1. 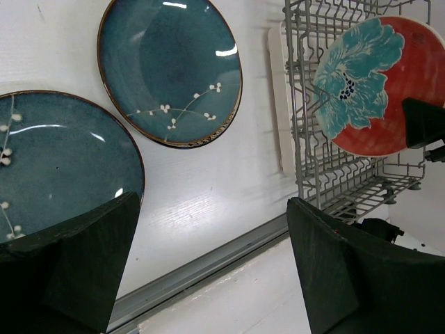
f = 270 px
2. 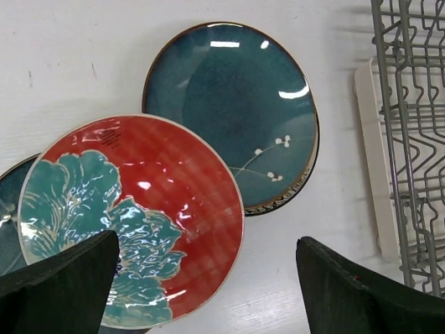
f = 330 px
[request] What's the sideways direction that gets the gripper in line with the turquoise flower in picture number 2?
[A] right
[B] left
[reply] B
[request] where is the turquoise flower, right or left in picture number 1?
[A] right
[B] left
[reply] A
